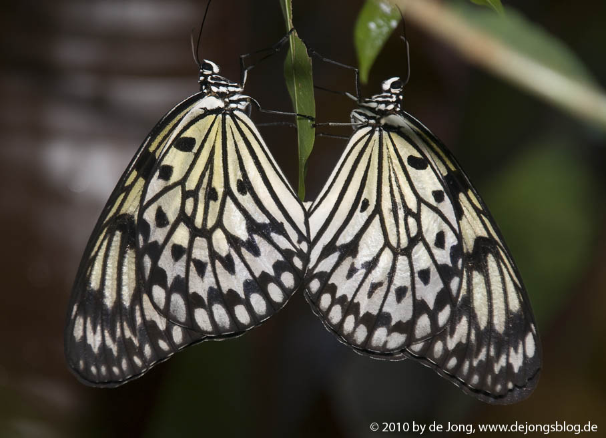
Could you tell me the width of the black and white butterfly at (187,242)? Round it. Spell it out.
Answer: four centimetres
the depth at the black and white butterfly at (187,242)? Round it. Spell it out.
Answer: eighteen centimetres
